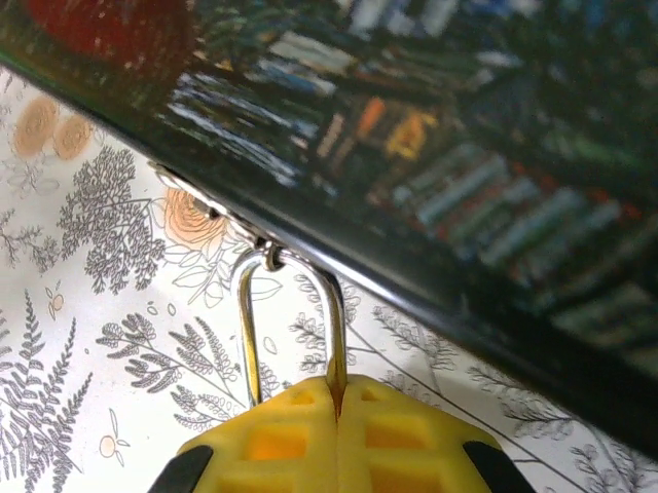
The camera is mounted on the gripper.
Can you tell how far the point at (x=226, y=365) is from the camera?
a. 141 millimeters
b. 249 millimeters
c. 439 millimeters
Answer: a
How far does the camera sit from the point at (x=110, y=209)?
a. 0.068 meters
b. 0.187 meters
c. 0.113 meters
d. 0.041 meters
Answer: b
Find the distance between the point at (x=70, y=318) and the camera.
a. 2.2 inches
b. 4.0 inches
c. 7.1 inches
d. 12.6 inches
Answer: c
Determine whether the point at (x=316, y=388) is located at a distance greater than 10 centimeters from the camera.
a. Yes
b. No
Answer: b
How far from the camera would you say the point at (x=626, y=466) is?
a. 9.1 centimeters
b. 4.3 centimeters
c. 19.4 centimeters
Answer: a
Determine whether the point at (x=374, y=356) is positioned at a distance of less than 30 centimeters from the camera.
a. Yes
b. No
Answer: a
